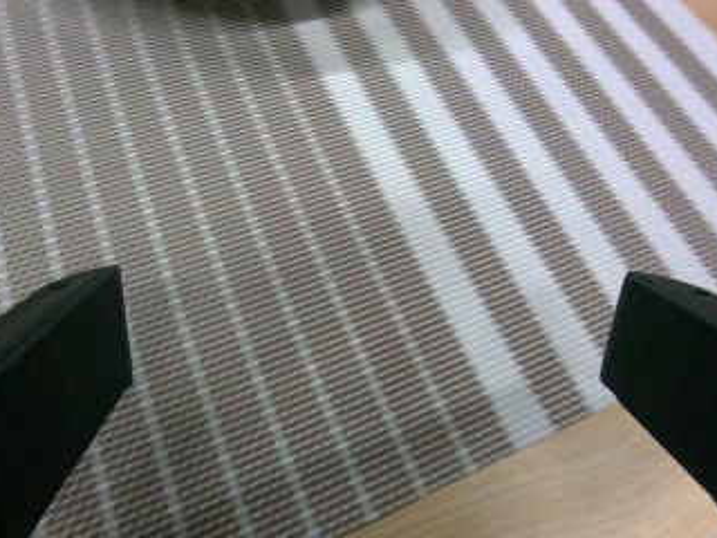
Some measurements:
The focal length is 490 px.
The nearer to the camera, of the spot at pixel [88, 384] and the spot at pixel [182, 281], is the spot at pixel [88, 384].
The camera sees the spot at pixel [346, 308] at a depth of 12.5cm.
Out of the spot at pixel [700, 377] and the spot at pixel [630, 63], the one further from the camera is the spot at pixel [630, 63].
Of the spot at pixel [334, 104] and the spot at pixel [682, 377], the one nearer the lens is the spot at pixel [682, 377].
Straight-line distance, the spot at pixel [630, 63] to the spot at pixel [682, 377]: 14.4cm.
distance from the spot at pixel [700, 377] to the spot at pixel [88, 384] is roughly 9.2cm
